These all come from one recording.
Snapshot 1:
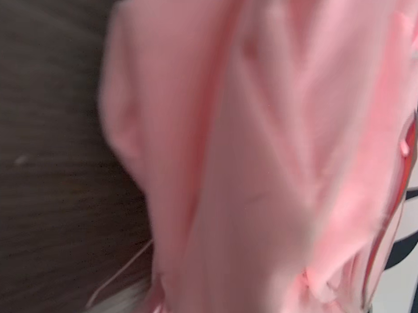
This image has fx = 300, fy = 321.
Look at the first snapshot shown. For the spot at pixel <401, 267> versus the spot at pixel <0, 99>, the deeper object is the spot at pixel <401, 267>.
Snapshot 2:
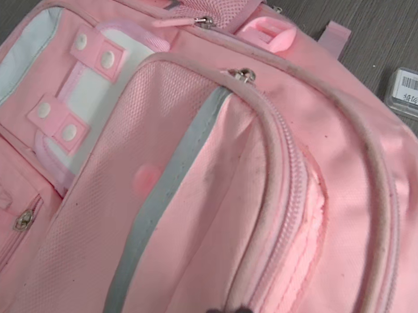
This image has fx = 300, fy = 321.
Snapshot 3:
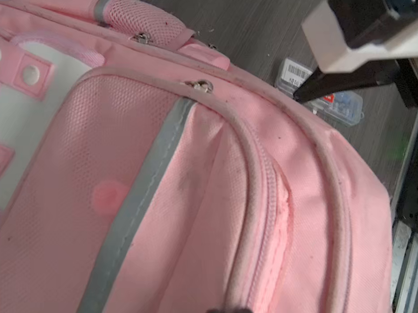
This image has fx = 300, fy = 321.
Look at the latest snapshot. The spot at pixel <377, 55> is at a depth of 6.2 inches.
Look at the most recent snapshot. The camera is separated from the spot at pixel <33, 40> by 9.3 inches.
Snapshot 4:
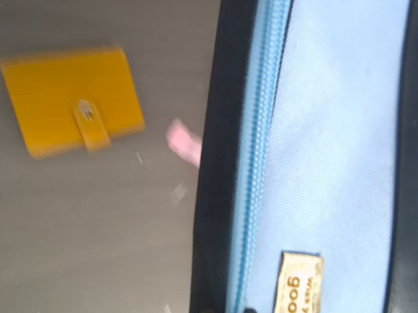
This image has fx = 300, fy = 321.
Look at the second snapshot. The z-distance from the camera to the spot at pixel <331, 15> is 13.1 inches.
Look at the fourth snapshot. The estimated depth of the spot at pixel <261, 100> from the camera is 3.3 inches.
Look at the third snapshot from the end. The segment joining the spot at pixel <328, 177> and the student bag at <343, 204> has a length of 0.4 inches.
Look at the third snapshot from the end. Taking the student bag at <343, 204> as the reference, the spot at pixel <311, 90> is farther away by 1.1 inches.
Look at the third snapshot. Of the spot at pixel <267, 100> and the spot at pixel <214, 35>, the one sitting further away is the spot at pixel <214, 35>.
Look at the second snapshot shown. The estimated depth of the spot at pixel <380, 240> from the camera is 4.3 inches.
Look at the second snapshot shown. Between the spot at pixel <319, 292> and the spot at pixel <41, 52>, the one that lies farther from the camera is the spot at pixel <41, 52>.
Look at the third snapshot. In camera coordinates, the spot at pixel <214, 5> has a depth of 15.4 inches.
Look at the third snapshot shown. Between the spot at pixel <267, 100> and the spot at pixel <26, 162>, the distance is 6.8 inches.
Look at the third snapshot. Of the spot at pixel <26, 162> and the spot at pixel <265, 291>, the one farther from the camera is the spot at pixel <26, 162>.
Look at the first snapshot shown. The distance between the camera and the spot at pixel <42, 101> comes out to 2.3 inches.
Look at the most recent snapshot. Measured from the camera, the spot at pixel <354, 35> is 5.3 inches away.
